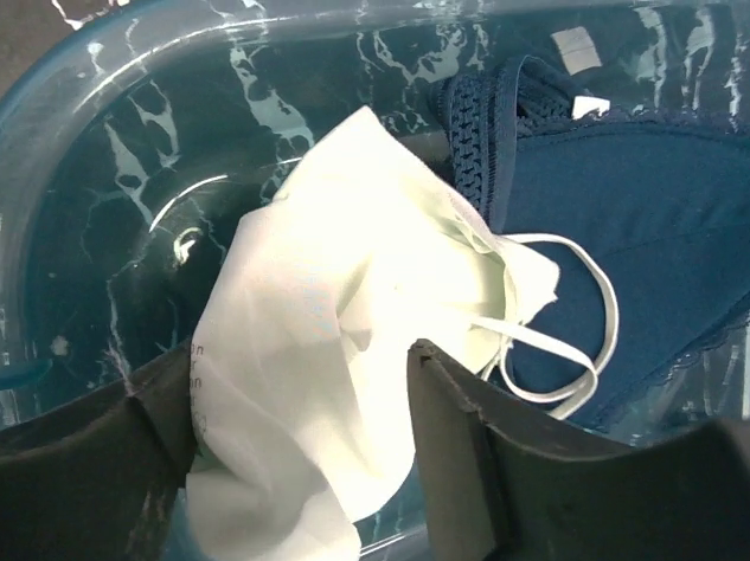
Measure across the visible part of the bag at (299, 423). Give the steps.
Actual span: about 12.5 cm
Edges: (193, 530), (490, 233)
Span in the image = sqrt((490 - 193)^2 + (530 - 233)^2) = 420 px
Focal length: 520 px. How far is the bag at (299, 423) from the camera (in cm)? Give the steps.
Depth = focal length * actual span / span in the image = 520 * 12.5 / 420 = 15.5 cm
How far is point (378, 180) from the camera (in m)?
0.151
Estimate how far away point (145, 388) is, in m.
0.102
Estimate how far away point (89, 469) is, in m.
0.077
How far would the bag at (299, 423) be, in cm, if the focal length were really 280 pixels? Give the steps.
Depth = focal length * actual span / span in the image = 280 * 12.5 / 420 = 8.3 cm
